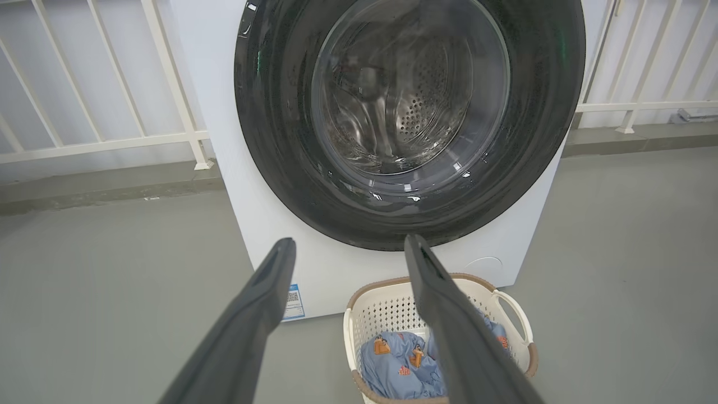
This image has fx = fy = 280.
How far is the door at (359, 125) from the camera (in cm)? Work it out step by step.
True size ≈ 47.2 cm
Opposite edges: (241, 125), (569, 125)
Size in pixels = 569 − 241 = 328 px
Depth = focal length × true size / size in pixels = 280 × 47.2 / 328 = 40.3 cm
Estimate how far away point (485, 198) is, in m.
0.46
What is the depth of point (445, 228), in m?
0.48
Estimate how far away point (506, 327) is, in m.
0.47
